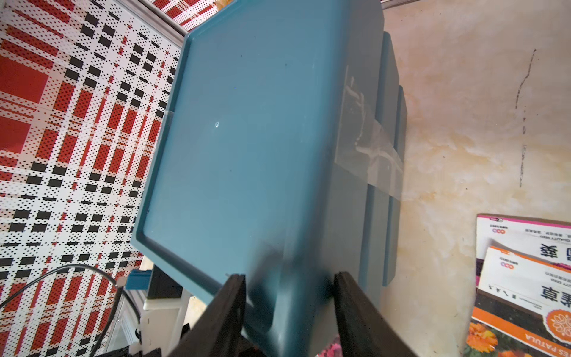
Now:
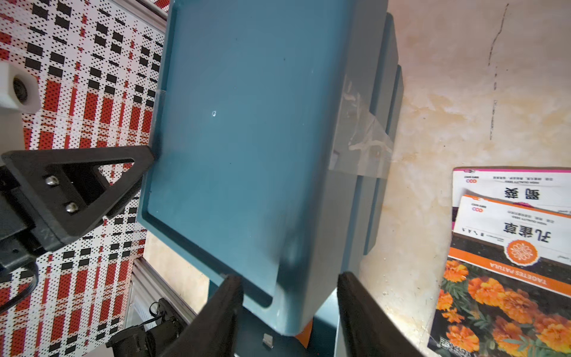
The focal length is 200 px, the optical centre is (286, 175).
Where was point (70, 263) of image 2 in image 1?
[67, 267]
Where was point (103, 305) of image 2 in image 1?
[91, 317]
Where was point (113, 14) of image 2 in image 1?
[150, 38]
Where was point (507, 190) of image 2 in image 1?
[543, 247]
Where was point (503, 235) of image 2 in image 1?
[540, 301]
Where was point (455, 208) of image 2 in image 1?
[480, 260]
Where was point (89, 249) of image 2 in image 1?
[88, 255]
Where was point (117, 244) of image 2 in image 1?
[116, 253]
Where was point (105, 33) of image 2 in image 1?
[140, 53]
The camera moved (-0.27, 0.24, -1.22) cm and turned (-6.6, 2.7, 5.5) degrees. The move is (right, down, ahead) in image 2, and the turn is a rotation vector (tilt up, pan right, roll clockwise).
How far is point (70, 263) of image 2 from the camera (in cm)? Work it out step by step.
Same point in image 1: (67, 267)
Lens distortion: small, but non-square pixels can throw off triangulation
Depth ~ 57.7 cm
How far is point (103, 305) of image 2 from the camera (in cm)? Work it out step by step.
Same point in image 1: (91, 317)
Lens distortion: small, but non-square pixels can throw off triangulation
Depth ~ 66.1 cm
